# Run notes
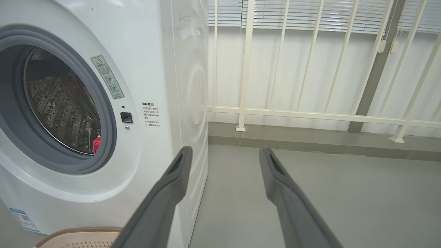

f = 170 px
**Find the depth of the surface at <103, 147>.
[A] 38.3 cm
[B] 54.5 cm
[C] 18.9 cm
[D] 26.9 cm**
A

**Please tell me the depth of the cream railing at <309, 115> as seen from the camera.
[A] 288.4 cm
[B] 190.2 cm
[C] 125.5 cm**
C

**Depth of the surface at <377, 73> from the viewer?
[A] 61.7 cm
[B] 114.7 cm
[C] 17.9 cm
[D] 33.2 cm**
B

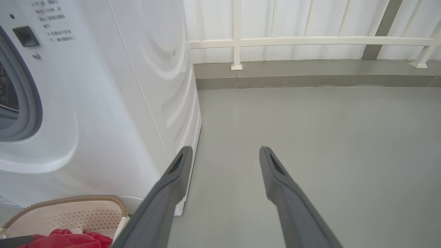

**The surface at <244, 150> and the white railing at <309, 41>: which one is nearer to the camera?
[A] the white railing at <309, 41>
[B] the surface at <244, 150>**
B

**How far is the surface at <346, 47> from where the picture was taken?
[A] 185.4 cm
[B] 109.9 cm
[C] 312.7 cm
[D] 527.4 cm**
B

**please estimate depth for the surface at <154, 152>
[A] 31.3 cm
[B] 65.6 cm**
A

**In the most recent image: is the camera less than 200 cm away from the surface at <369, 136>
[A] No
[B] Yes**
B

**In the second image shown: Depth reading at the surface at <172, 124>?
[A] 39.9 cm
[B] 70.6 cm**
A

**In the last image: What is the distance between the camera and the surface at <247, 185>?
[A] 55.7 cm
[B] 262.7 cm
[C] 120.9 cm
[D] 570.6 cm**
A

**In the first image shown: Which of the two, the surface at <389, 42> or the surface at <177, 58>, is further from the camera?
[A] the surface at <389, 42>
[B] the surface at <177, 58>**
A

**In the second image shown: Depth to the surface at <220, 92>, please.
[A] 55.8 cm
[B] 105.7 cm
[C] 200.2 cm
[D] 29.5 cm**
B

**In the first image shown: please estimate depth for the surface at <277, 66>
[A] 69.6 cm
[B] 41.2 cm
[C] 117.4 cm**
C

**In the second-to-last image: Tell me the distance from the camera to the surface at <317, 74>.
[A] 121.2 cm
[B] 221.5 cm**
A

